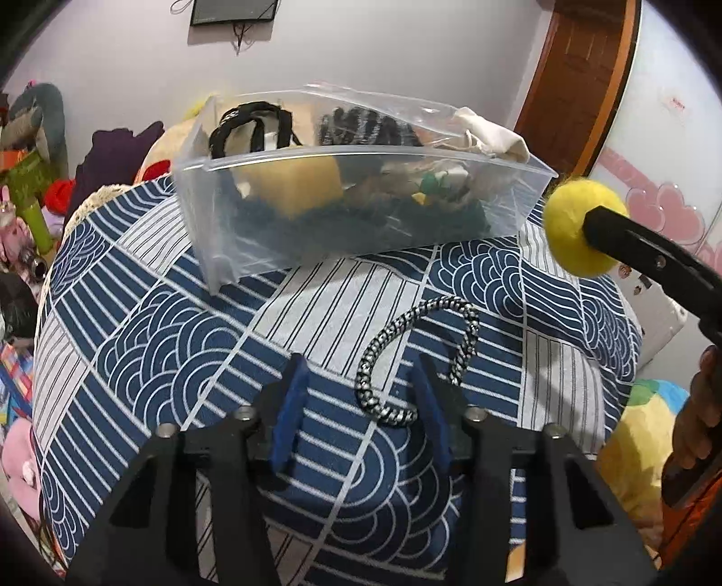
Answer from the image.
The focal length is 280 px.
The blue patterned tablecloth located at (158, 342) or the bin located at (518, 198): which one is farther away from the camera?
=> the bin
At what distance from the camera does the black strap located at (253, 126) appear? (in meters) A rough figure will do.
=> approx. 0.15 meters
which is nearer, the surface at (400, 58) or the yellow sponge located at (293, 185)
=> the yellow sponge located at (293, 185)
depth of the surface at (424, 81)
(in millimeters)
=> approx. 1319 millimeters
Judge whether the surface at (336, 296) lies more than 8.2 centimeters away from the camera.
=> yep
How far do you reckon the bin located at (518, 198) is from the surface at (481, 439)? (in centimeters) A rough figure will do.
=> approx. 18 centimeters
